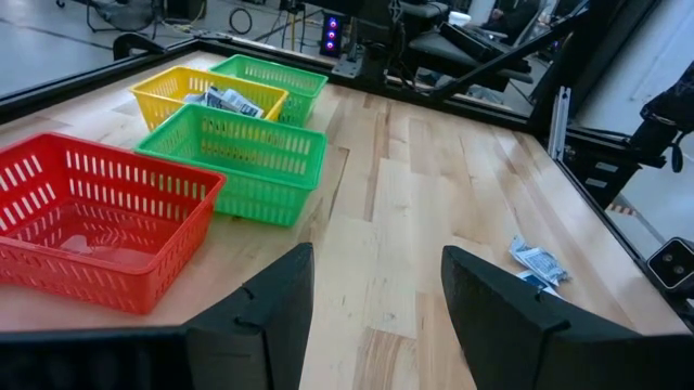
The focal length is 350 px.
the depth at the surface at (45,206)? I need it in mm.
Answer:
292 millimeters
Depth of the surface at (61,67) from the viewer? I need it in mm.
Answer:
2119 millimeters
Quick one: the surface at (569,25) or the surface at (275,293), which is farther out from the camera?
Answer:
the surface at (569,25)
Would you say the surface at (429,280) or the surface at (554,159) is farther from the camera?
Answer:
the surface at (554,159)
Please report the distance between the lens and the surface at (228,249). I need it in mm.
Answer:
308 millimeters
